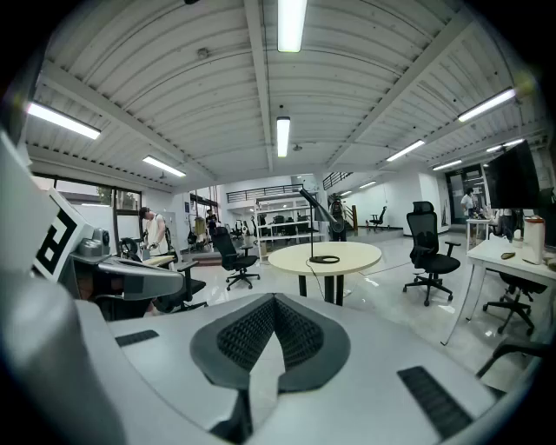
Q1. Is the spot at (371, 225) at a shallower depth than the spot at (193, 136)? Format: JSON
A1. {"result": false}

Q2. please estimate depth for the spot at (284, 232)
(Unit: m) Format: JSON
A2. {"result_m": 4.35}

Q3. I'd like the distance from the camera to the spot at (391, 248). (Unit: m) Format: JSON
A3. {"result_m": 3.29}

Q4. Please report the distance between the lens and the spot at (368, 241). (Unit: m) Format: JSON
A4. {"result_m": 4.54}

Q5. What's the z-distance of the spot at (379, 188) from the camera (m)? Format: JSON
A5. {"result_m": 4.88}

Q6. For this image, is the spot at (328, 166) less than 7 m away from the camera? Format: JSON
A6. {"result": true}

